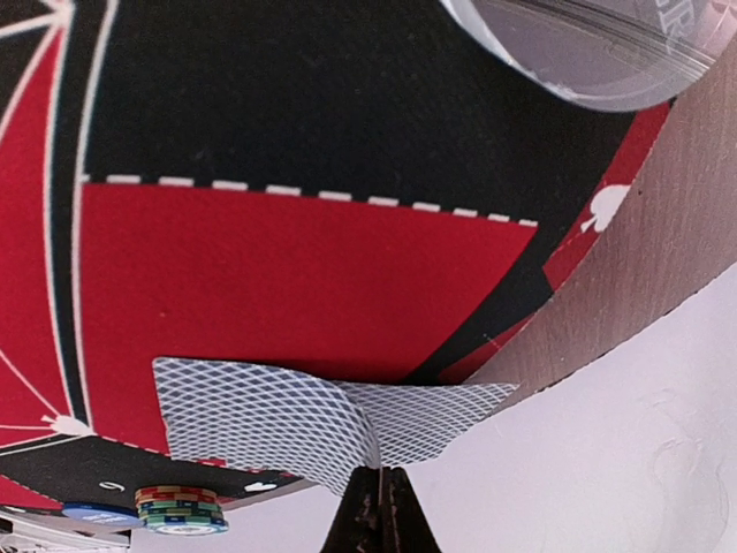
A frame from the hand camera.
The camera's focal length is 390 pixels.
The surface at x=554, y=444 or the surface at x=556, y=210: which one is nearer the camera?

surface at x=556, y=210

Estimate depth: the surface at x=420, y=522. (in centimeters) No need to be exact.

7

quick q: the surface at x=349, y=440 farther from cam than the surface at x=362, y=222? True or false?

true

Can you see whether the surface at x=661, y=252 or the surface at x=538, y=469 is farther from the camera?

surface at x=538, y=469

